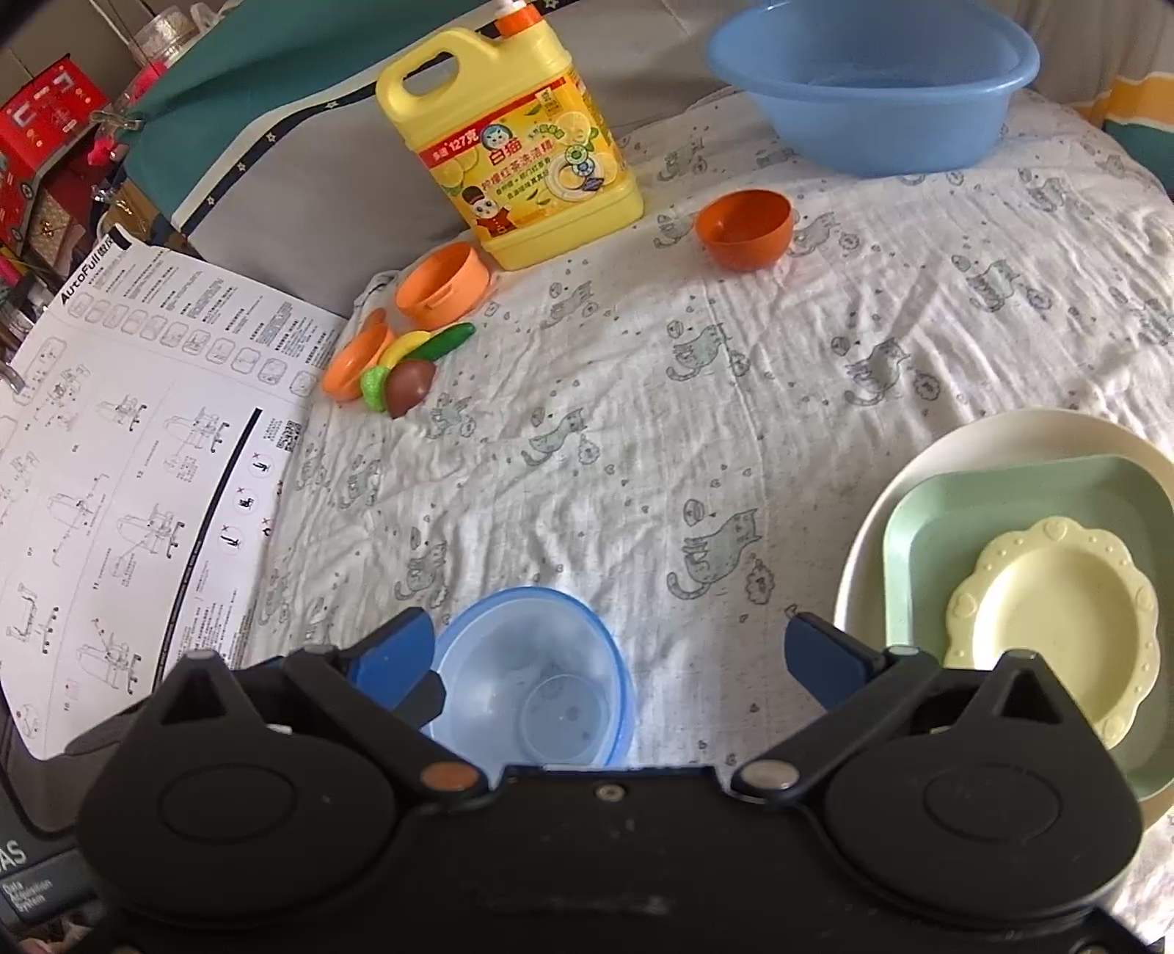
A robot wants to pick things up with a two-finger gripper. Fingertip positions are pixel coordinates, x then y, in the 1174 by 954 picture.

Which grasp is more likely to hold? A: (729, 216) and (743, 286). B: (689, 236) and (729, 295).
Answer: A

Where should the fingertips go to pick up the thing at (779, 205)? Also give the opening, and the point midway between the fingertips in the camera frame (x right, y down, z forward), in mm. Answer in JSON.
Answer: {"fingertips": [[693, 263], [813, 227]], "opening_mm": 88, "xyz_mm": [99, -164, 335]}

